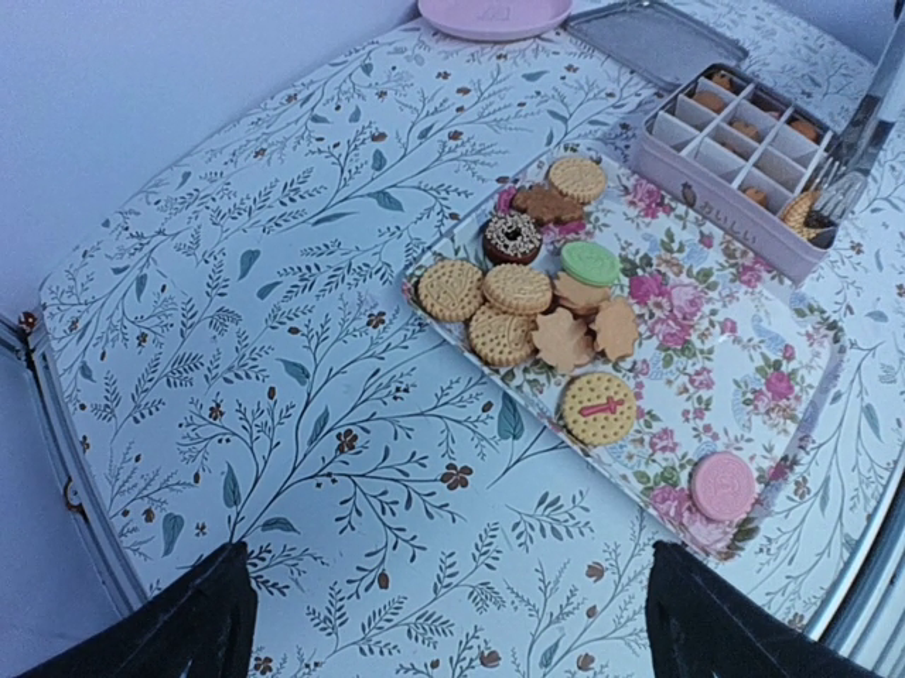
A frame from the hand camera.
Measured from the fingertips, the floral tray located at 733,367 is 286 millimetres away.
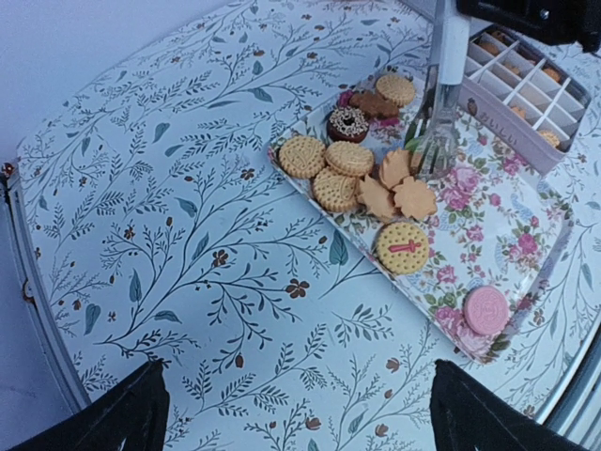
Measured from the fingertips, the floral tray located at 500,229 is 274 millimetres away.
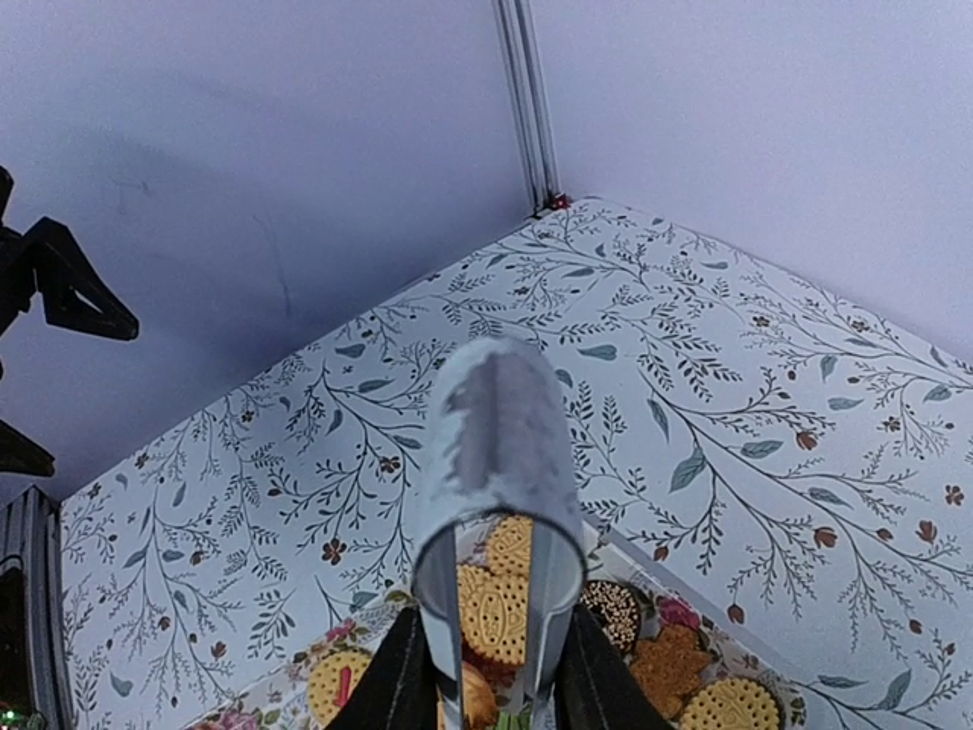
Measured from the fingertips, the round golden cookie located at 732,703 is 182 millimetres away.
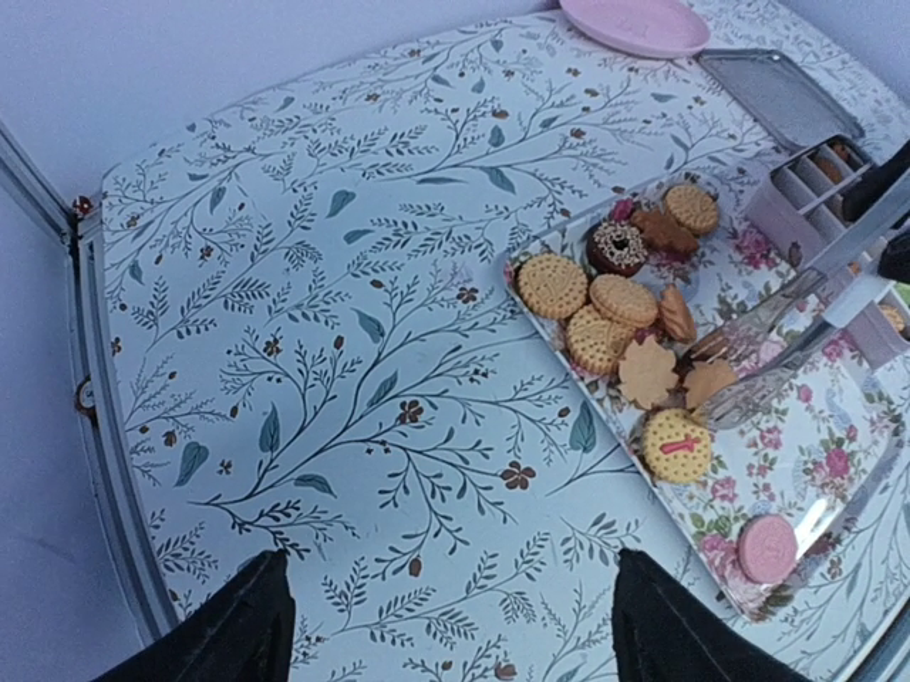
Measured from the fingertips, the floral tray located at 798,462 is 293 millimetres away.
